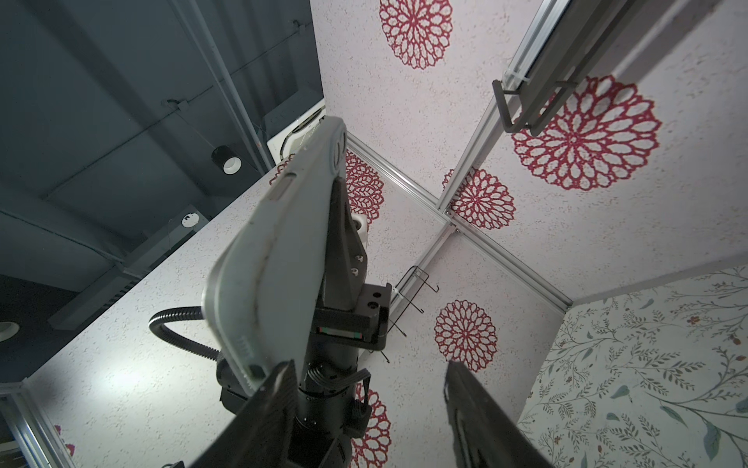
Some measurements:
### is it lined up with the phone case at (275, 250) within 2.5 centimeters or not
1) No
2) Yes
1

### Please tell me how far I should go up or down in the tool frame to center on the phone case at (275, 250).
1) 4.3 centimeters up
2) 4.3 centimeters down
1

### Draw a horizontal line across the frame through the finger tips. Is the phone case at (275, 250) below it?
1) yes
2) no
2

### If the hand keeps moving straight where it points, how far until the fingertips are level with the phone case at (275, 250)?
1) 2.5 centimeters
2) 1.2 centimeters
2

